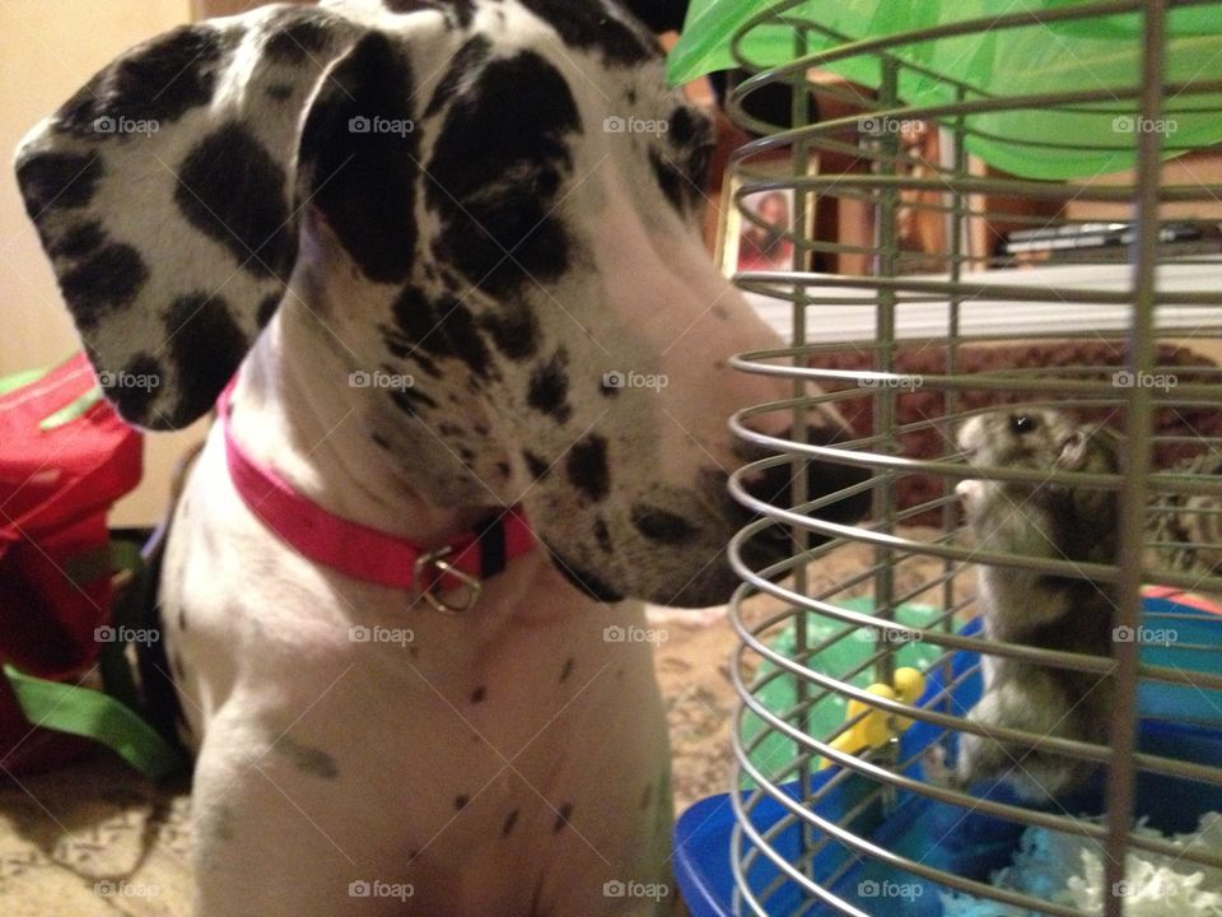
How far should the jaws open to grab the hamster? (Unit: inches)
1.5 inches
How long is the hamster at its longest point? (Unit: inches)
4.4 inches
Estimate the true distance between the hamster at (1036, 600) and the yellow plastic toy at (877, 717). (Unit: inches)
2.2 inches
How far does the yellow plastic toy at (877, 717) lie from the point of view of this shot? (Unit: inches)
15.3 inches
